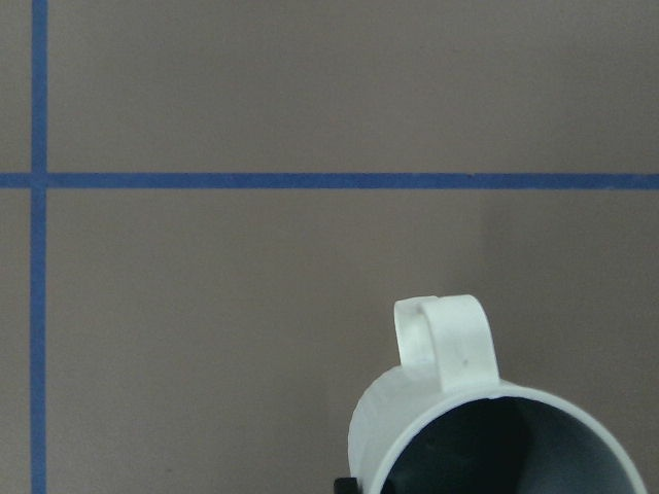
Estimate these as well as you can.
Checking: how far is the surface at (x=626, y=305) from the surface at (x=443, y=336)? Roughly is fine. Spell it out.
One hundred sixty-five millimetres
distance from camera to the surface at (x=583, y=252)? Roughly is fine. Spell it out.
Two hundred eighty-nine millimetres
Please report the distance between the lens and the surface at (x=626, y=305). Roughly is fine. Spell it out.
Two hundred eighty-nine millimetres
